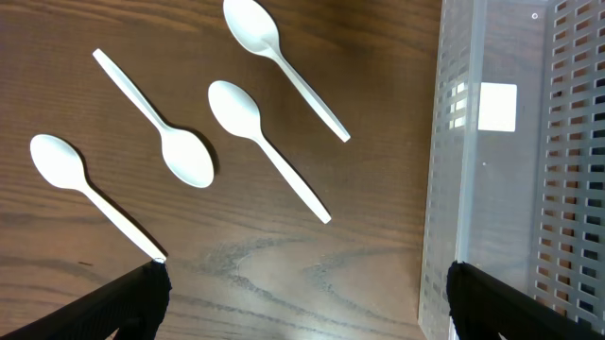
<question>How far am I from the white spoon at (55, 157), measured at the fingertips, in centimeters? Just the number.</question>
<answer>30.3</answer>
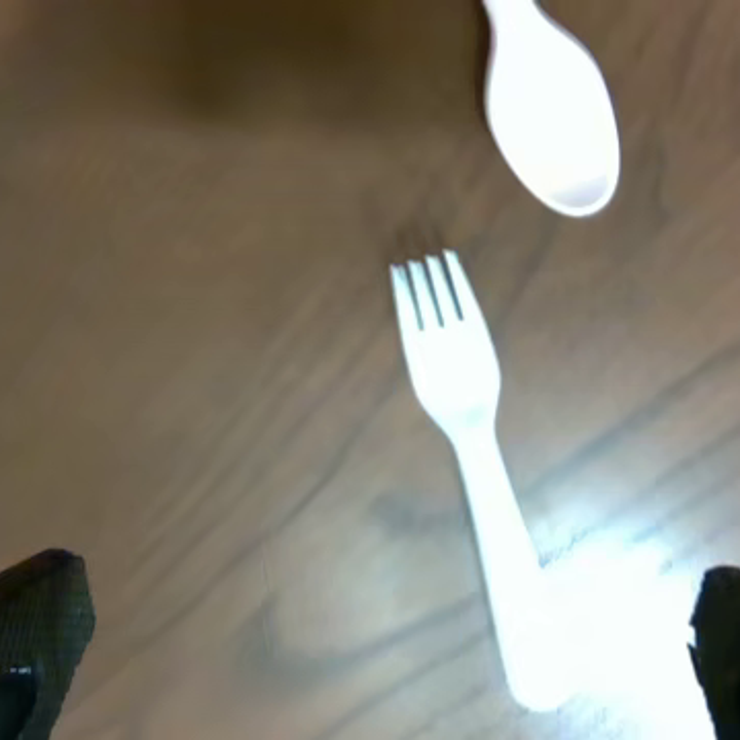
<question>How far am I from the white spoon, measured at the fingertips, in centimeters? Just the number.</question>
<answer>14.7</answer>
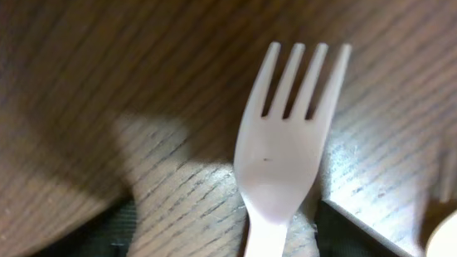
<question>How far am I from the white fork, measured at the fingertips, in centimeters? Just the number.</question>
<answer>3.6</answer>
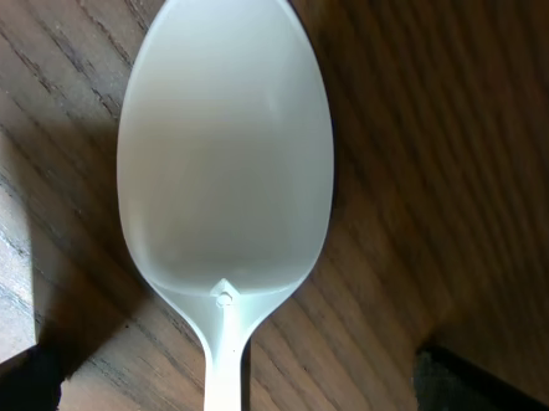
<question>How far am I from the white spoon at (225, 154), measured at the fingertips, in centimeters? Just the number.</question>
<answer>5.2</answer>
